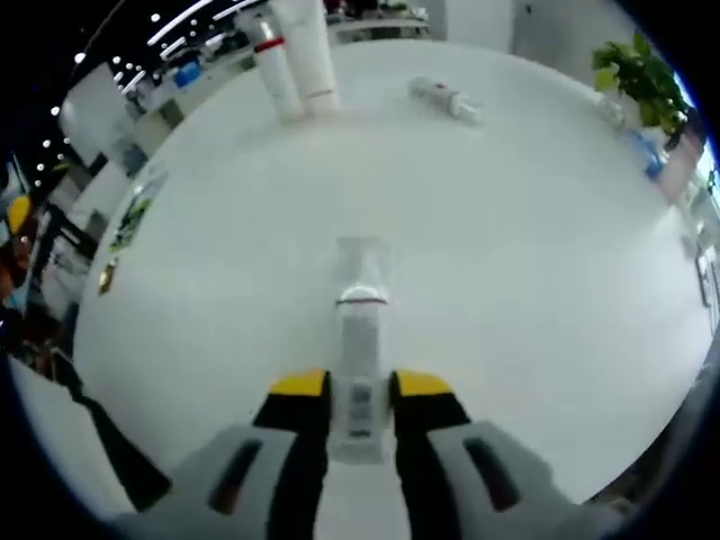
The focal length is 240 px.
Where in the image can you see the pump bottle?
(273, 68)

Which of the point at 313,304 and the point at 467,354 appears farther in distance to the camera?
the point at 313,304

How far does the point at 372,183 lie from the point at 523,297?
5.78 inches

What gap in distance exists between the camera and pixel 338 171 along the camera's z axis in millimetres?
204

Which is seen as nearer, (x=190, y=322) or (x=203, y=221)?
(x=190, y=322)

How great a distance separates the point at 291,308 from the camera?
0.491ft

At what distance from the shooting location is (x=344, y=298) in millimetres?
116

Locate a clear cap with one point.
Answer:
(362, 270)

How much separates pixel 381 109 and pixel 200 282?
28.5 centimetres

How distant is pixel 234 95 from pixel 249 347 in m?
0.669

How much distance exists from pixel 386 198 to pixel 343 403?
0.148 m

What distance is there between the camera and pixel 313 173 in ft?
0.681

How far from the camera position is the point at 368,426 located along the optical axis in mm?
85

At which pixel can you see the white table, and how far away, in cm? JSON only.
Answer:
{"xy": [529, 259], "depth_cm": 14.0}

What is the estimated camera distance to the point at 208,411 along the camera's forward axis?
0.121 m

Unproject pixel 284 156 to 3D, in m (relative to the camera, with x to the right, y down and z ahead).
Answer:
(-0.085, -0.122, 0.231)

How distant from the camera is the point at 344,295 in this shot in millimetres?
118

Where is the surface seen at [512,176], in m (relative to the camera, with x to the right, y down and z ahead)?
(0.143, -0.086, 0.178)

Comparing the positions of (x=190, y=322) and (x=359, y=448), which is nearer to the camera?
(x=359, y=448)

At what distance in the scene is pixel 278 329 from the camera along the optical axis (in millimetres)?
144
